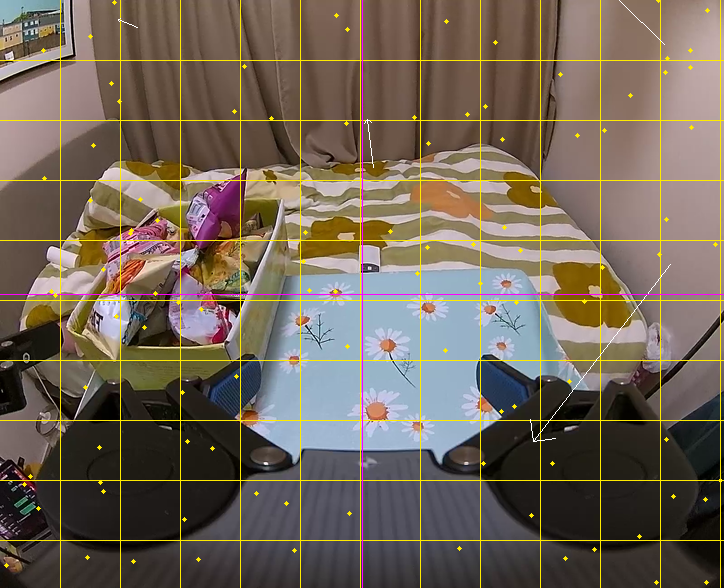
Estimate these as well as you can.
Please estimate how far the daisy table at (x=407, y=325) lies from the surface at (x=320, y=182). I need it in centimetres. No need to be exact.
About 89 cm
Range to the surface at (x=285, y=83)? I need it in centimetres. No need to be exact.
About 114 cm
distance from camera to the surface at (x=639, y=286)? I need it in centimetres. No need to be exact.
About 85 cm
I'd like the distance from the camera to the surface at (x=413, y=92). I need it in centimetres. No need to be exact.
About 129 cm
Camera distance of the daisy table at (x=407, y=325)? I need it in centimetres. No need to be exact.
About 48 cm
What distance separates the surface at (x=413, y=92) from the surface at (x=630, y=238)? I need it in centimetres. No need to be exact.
About 105 cm
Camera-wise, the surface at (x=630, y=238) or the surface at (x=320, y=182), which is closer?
The surface at (x=630, y=238)
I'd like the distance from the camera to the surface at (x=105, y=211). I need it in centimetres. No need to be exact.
About 82 cm
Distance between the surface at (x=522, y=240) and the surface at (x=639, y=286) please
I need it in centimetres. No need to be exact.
About 46 cm
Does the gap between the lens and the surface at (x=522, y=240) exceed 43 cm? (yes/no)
Yes
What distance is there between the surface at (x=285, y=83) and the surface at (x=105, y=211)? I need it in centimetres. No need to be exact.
About 82 cm
